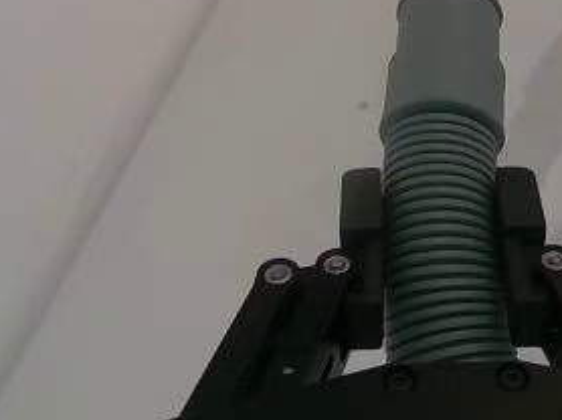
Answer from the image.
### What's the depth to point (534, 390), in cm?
10.9 cm

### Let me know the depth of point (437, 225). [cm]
14.9 cm

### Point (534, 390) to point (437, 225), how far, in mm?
46 mm

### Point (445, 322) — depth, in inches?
5.6 in

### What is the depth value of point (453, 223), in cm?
14.9 cm

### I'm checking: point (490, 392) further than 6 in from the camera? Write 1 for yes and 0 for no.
0

